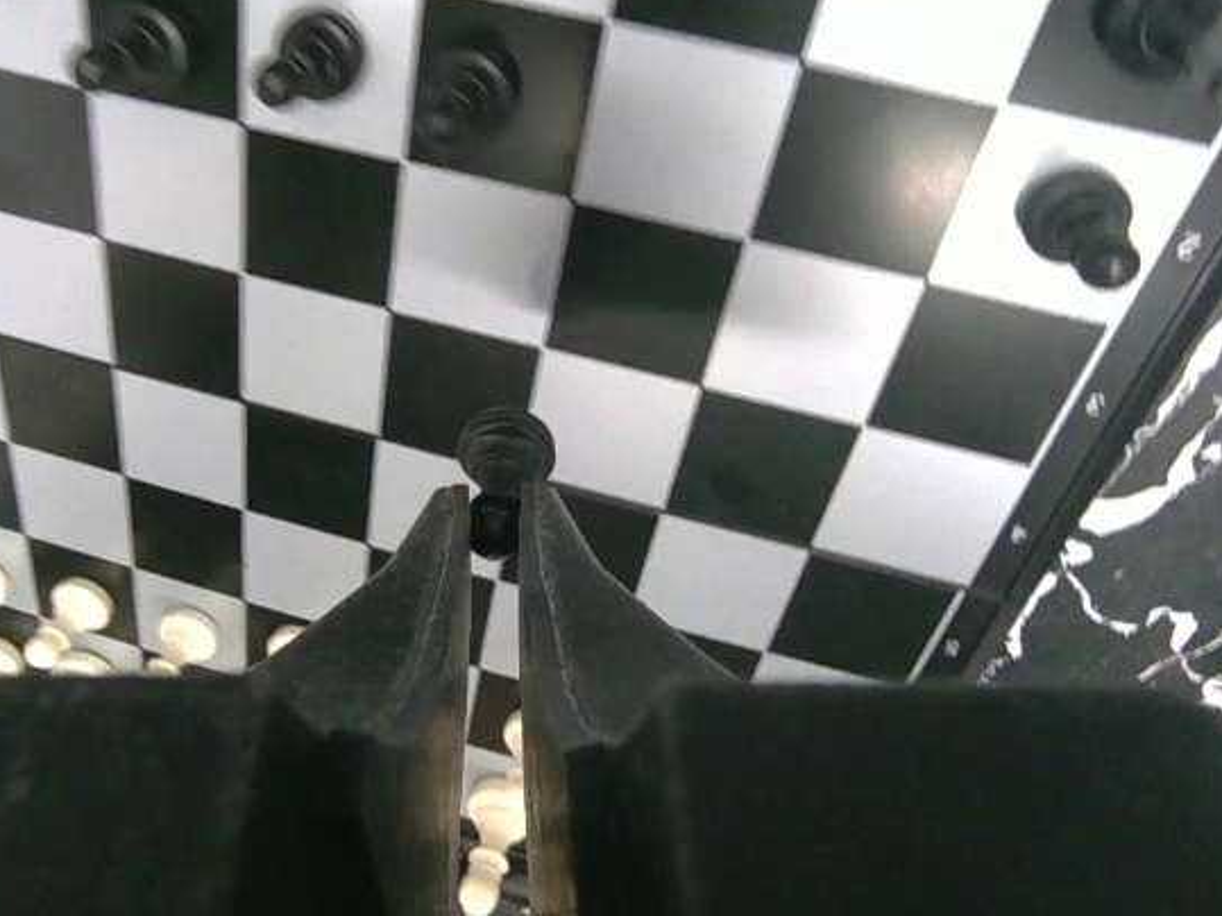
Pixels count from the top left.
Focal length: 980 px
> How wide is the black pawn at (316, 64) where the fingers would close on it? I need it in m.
0.013 m.
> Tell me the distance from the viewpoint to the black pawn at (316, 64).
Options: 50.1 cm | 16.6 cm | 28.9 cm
16.6 cm
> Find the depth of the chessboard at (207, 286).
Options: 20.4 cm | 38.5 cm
20.4 cm
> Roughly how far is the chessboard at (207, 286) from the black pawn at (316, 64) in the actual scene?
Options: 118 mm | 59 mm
59 mm
